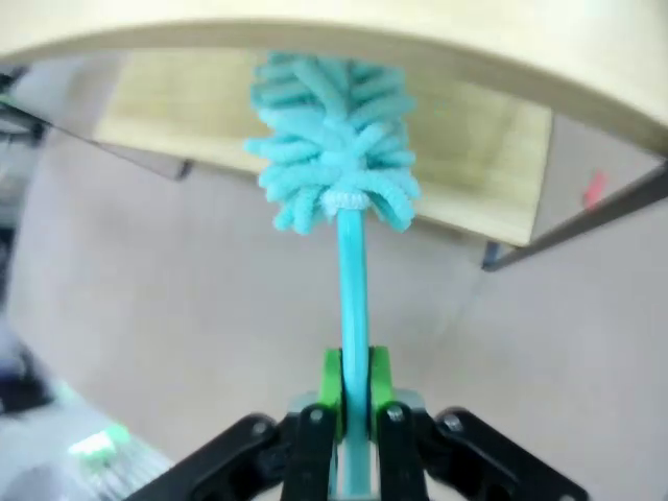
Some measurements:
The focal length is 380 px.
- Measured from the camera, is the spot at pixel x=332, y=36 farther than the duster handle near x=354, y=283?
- no
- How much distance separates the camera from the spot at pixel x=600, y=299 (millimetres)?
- Approximately 341 millimetres.
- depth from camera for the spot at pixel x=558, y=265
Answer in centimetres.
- Maybe 35.6 centimetres.
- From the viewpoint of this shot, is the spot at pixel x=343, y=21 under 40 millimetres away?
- no
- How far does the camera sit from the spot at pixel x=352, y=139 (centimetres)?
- Depth: 12.7 centimetres.
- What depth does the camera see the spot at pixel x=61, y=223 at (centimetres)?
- Looks like 53.3 centimetres.
